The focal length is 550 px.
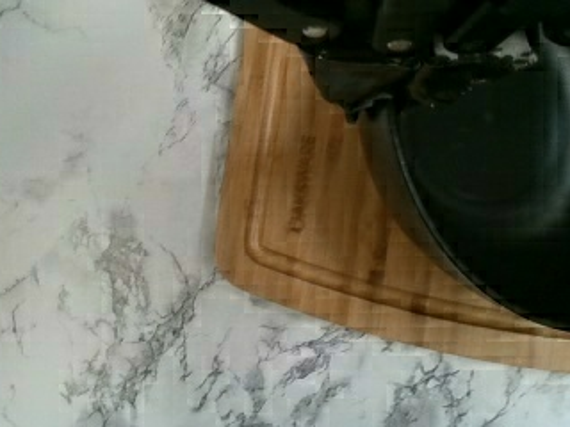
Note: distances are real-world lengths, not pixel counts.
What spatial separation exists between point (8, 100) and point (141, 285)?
0.13 m

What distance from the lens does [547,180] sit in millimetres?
254

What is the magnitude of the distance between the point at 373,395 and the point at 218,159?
14.8 cm

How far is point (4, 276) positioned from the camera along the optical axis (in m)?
0.30

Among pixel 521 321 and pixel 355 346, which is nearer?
pixel 521 321

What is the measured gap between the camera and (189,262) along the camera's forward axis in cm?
29.5

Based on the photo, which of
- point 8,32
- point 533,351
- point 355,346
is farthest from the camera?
point 8,32

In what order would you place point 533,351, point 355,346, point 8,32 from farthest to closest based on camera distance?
point 8,32 > point 355,346 > point 533,351

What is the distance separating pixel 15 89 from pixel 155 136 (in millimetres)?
87

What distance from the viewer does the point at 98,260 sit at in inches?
11.77

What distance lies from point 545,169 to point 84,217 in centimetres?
23.5

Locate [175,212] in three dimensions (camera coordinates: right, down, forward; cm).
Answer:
(-5.9, 0.0, 29.7)

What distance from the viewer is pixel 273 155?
27.7 cm

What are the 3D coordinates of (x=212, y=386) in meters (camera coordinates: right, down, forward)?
(-0.038, 0.091, 0.290)

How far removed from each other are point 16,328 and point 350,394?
18.3 cm

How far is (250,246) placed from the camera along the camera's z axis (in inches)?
10.79

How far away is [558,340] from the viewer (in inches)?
10.35

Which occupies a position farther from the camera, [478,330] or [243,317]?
[243,317]

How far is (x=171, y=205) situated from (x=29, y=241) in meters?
0.08

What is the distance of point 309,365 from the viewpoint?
28.7 cm

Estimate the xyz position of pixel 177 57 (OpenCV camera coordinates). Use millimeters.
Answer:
(-60, -87, 304)

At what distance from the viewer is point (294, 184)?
0.28 meters
